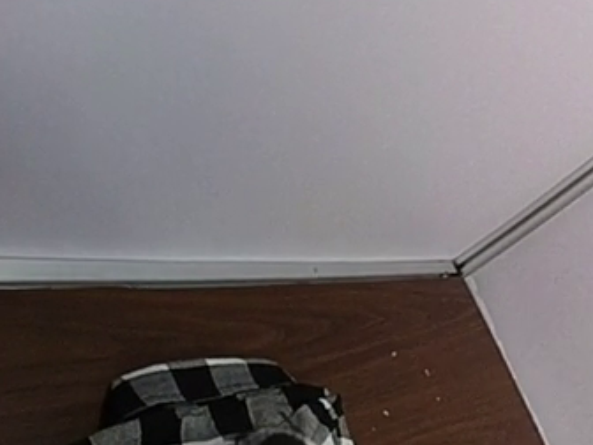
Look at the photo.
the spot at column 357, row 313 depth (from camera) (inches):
27
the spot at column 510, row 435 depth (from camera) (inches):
29
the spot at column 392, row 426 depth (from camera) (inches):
24
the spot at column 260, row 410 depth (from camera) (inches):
19
